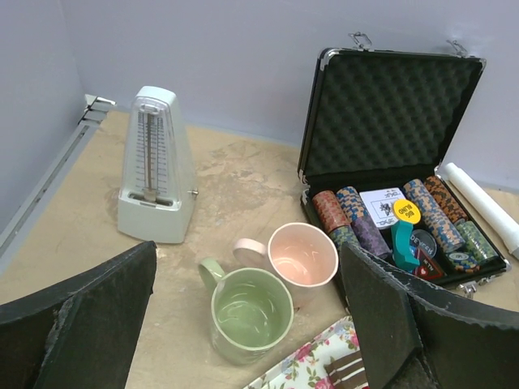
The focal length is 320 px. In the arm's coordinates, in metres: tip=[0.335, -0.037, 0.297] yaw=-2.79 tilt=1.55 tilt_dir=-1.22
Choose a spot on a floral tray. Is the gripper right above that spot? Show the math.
Floral tray: pixel (302, 370)
Where the gripper would land: (209, 375)
Offset right in the image ~ 0.109 m
Offset up in the image ~ 0.008 m
Image right, in the arm's axes = (cos(yaw), sin(yaw)) = (cos(-2.79), sin(-2.79)) = (-0.939, -0.344)
Image up, in the arm's axes = (-sin(yaw), cos(yaw)) = (0.344, -0.939)
Move = offset right * image right + offset up * image up = 0.109 * (-0.939, -0.344) + 0.008 * (0.344, -0.939) = (-0.100, -0.045) m
Target = tip + move = (0.335, -0.037) + (-0.100, -0.045) = (0.235, -0.082) m
Length of the move = sqrt((-0.100)**2 + (-0.045)**2) = 0.110 m
Lined up (within 0.02 m)? 0.110 >= 0.02, so no
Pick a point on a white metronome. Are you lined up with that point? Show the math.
White metronome: pixel (157, 194)
Where the gripper would land: (209, 375)
Offset right in the image ~ -0.091 m
Offset up in the image ~ 0.185 m
Image right, in the arm's axes = (cos(yaw), sin(yaw)) = (cos(-2.79), sin(-2.79)) = (-0.939, -0.344)
Image up, in the arm's axes = (-sin(yaw), cos(yaw)) = (0.344, -0.939)
Move = offset right * image right + offset up * image up = -0.091 * (-0.939, -0.344) + 0.185 * (0.344, -0.939) = (0.149, -0.142) m
Target = tip + move = (0.335, -0.037) + (0.149, -0.142) = (0.484, -0.179) m
Length of the move = sqrt(0.149**2 + (-0.142)**2) = 0.206 m
Lined up (within 0.02 m)? 0.206 >= 0.02, so no
